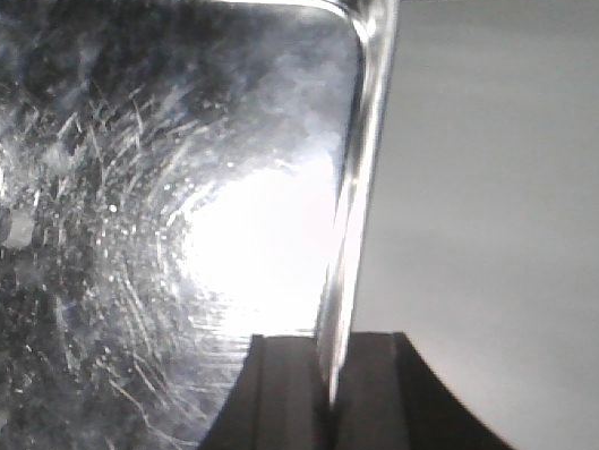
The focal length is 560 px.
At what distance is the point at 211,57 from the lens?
14.8 cm

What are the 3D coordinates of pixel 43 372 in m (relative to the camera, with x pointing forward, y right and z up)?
(0.148, -0.066, -0.038)

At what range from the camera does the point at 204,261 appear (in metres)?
0.145

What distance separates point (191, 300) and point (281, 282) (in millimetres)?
25

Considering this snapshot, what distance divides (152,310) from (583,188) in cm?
126.6

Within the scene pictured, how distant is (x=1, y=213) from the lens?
0.163 m

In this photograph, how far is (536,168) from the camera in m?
1.266

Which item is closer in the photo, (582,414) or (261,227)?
(261,227)

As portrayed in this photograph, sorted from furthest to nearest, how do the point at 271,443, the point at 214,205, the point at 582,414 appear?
the point at 582,414, the point at 214,205, the point at 271,443

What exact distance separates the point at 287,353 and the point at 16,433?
3.68 inches

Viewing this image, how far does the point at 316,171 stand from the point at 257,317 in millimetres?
44

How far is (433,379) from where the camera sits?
0.300 feet

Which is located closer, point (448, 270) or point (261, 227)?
point (261, 227)

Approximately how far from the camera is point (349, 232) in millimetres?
168

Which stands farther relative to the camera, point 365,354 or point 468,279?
point 468,279

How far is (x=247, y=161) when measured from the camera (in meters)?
0.146

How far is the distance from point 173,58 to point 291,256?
0.202ft

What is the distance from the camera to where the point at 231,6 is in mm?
162

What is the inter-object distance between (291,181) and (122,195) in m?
0.044

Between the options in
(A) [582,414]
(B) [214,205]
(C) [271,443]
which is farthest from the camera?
(A) [582,414]

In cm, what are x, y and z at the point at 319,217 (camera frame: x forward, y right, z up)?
(16.4, 0.6, 0.2)

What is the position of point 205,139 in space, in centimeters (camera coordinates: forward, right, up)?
(14.6, -2.4, 2.2)

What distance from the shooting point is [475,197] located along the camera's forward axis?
132.8 centimetres
